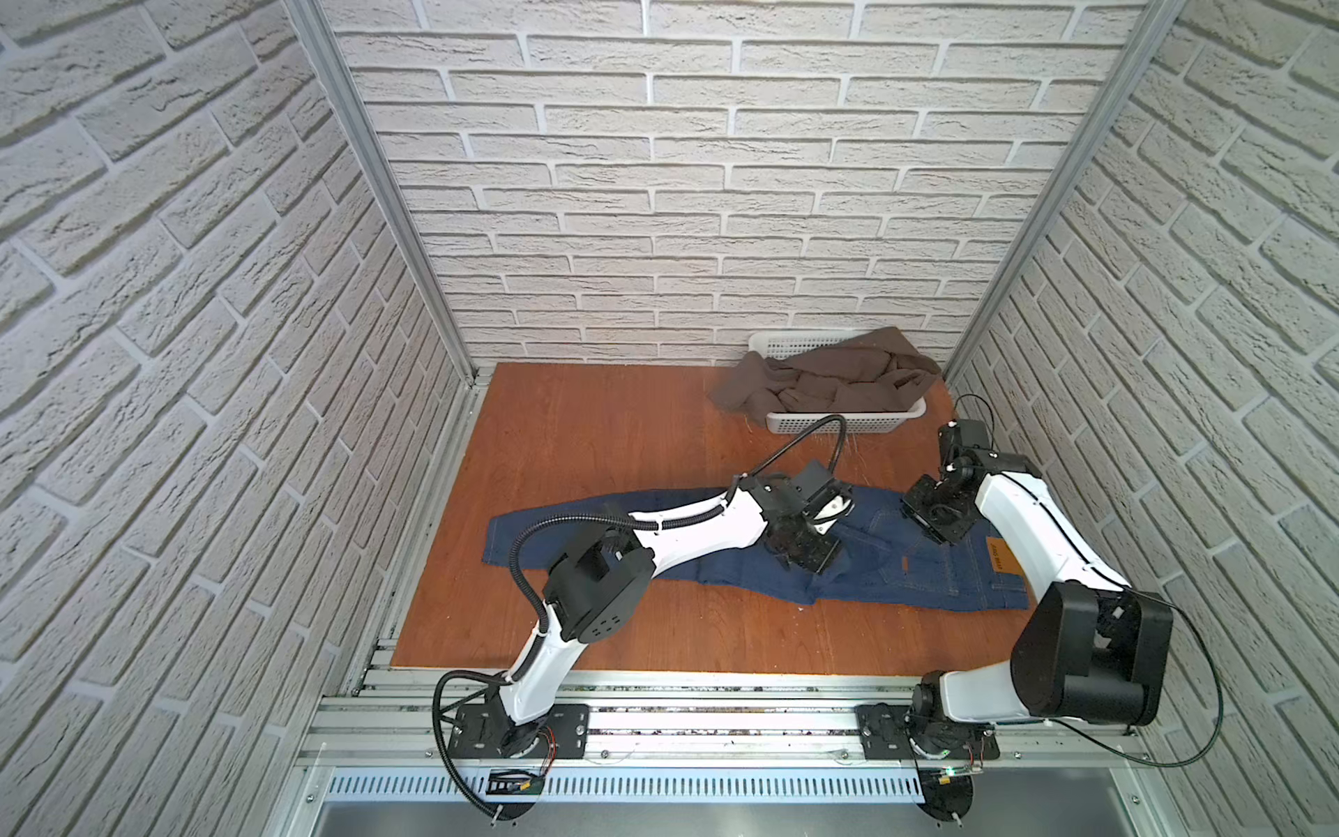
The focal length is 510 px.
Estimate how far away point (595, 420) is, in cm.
115.7
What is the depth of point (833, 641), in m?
0.849
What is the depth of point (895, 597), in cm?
88.7
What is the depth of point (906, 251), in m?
1.046
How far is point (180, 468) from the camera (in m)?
0.547
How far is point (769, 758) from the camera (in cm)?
74.7
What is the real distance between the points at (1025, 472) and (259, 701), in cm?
100.9
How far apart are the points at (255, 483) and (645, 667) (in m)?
0.603
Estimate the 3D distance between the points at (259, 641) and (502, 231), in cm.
76.9
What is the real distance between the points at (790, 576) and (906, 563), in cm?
21.2
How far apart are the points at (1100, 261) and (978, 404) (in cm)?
42.2
